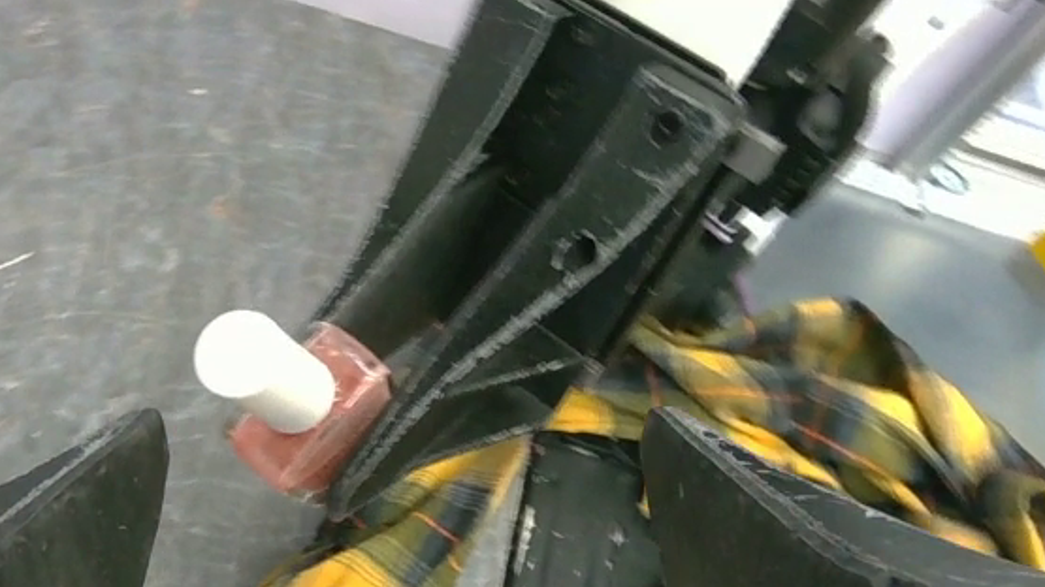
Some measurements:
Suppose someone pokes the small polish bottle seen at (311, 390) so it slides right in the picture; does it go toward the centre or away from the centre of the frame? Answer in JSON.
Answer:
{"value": "toward the centre"}
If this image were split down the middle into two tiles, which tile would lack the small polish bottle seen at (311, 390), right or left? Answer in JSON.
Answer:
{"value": "right"}
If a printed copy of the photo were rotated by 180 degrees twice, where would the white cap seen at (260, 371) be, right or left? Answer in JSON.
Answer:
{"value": "left"}
